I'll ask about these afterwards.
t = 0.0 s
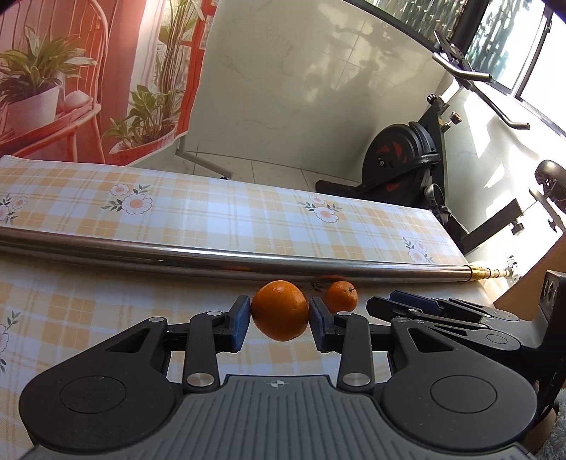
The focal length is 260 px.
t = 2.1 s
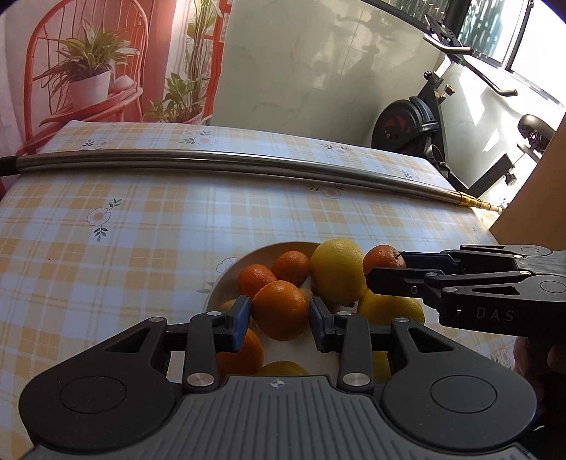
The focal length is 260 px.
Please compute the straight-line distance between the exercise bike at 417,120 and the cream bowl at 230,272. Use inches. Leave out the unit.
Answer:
50.8
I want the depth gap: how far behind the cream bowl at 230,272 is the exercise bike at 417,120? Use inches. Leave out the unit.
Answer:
34.0
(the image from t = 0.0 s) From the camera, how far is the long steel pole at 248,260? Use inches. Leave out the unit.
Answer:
10.0
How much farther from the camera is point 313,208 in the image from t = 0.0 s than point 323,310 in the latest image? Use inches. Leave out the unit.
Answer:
11.1
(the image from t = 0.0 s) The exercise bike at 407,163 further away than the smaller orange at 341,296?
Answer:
Yes.
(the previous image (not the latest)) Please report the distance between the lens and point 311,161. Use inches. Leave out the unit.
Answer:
58.6
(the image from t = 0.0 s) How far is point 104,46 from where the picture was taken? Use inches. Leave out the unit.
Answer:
16.3
